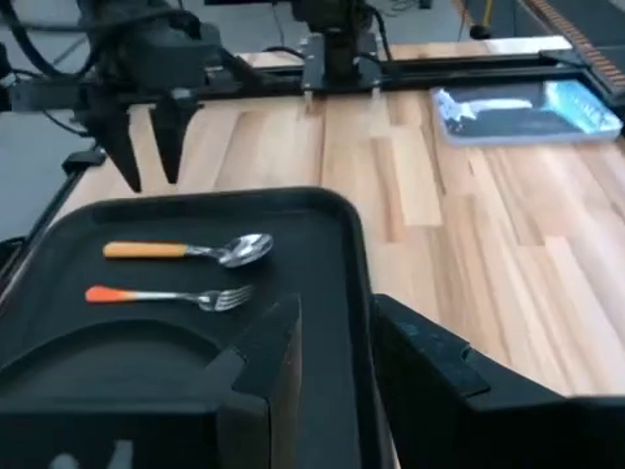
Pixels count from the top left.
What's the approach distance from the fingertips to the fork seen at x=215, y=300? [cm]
Approximately 25.9 centimetres.

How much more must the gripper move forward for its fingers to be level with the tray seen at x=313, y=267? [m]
That'd be 0.291 metres.

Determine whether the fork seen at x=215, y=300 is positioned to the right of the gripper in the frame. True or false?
False

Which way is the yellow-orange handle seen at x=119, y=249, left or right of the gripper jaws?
My answer: left.

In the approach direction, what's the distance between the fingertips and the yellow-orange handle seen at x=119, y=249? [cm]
About 32.6 centimetres.

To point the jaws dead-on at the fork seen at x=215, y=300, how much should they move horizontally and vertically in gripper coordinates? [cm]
Shift 9.2 centimetres left and 14.1 centimetres down.

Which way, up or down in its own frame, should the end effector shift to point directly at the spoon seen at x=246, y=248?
It's down.

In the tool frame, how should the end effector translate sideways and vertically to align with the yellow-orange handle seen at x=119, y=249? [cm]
Move 20.8 centimetres left and 11.7 centimetres down.

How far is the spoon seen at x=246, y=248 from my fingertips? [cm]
The gap is 32.4 centimetres.

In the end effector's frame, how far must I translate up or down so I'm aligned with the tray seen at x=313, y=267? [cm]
Shift 12.2 centimetres down.

